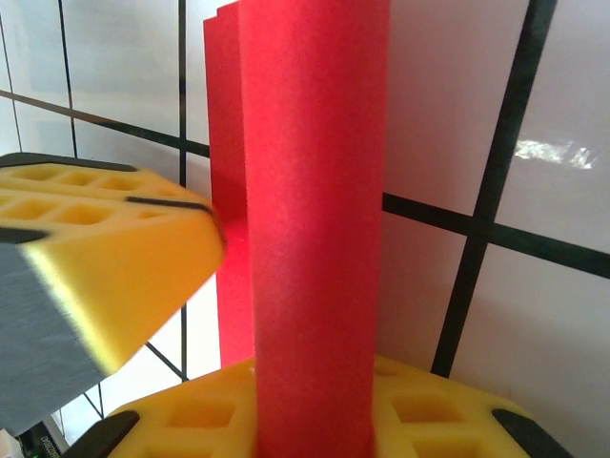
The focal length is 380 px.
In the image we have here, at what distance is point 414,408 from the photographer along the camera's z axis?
0.070 m

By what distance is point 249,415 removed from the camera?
2.46 inches

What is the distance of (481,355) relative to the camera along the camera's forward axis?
76 millimetres

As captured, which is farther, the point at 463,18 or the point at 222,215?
the point at 222,215

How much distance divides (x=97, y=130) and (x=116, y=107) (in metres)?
0.024

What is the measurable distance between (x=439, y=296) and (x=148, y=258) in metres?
0.065

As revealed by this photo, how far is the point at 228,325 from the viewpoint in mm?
127

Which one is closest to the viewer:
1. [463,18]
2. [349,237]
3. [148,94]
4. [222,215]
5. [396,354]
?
[349,237]

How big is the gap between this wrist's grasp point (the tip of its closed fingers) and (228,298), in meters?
0.042

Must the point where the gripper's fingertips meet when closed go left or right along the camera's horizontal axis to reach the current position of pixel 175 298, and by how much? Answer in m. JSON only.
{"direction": "left", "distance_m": 0.034}

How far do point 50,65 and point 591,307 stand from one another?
244 mm

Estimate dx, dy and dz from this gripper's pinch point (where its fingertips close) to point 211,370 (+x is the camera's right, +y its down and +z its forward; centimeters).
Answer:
(-3.9, 2.0, 5.5)

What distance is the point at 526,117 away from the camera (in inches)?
2.47

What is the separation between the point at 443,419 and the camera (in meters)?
0.068

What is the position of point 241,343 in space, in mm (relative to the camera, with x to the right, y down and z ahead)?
(-21, 37, 125)

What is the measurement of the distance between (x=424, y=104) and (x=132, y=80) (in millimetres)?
119

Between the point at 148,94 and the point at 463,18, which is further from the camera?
the point at 148,94

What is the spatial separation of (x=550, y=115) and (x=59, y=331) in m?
0.103

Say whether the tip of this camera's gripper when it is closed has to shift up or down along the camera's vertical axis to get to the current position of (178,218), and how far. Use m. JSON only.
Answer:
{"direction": "up", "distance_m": 0.038}

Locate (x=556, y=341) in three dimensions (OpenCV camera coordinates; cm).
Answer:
(4.5, 1.9, 6.6)

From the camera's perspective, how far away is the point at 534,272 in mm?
67

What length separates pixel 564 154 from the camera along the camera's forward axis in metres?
0.060

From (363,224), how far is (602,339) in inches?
1.95

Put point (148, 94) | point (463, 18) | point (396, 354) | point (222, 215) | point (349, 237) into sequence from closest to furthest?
point (349, 237) < point (463, 18) < point (396, 354) < point (222, 215) < point (148, 94)

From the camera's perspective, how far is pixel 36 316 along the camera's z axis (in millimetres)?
78

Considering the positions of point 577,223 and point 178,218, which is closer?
point 577,223

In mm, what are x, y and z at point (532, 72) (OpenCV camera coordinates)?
(37, -26, 61)
